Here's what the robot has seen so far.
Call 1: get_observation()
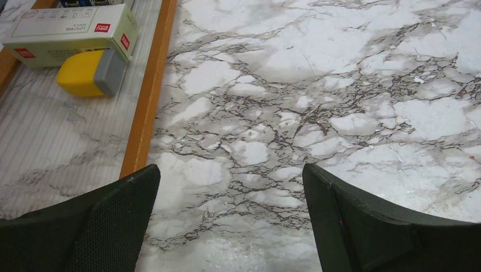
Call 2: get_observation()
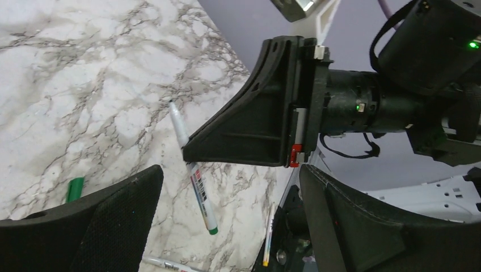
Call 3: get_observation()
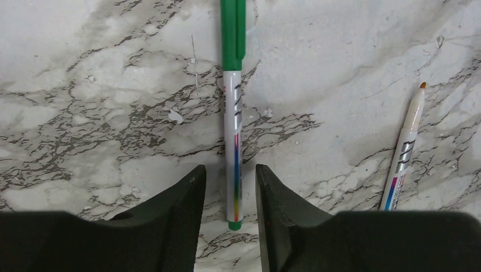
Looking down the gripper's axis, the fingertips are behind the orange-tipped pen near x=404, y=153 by 27 mm.
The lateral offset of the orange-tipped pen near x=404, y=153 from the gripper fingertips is 129 mm right.
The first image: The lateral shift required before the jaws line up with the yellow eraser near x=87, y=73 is 133 mm left.
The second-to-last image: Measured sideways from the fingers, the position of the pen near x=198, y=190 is 31 mm left.
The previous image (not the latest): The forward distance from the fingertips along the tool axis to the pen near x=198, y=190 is 21 mm.
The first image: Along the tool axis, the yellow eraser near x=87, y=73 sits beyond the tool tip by 109 mm.
